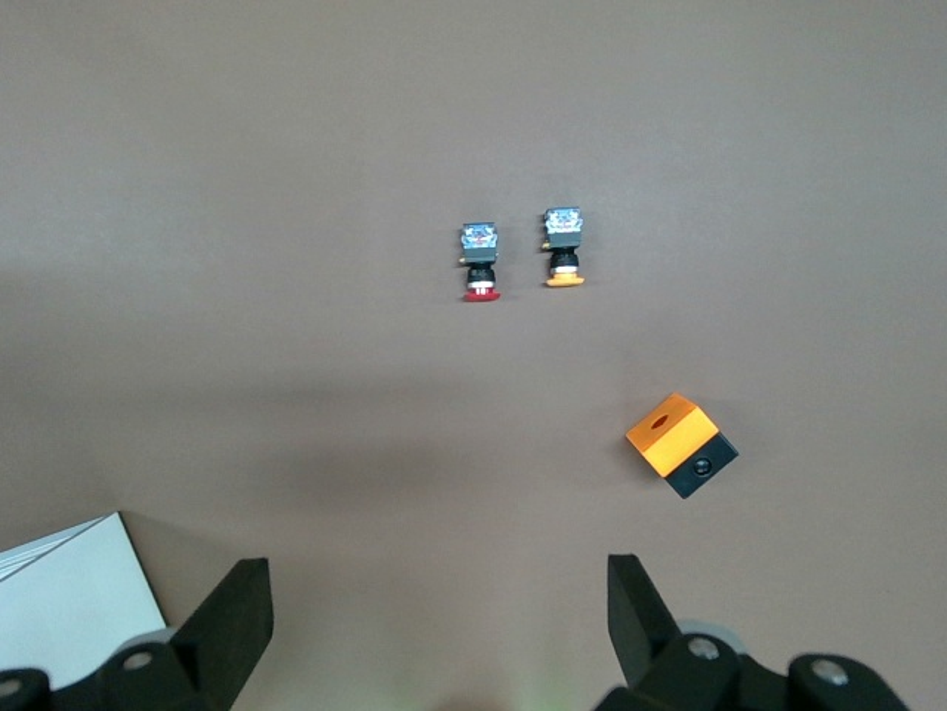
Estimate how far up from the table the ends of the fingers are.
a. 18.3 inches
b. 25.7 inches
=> a
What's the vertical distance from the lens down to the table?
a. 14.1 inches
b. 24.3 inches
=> b
